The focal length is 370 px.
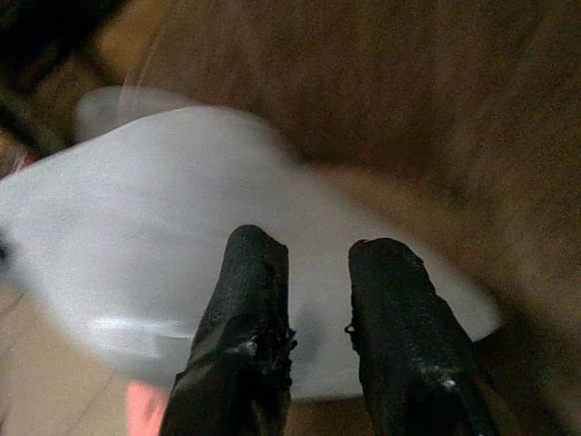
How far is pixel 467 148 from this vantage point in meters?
0.42

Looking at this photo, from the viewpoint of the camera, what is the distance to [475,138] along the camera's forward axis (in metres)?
0.40
